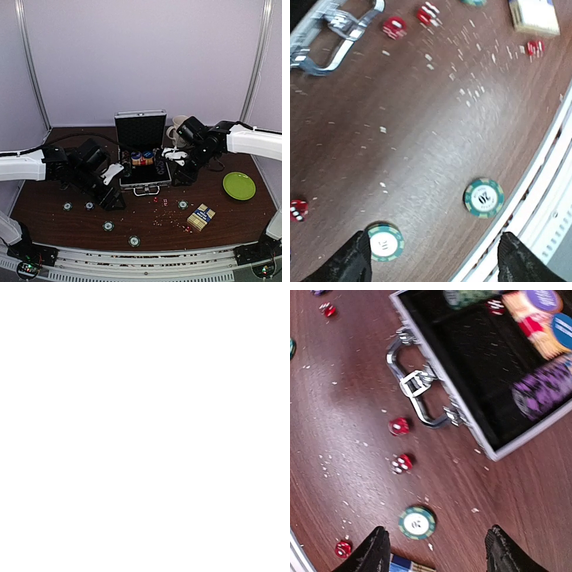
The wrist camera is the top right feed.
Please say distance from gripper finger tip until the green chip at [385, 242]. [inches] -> From the end effector fingertips to the green chip at [385, 242] it is 4.8 inches.
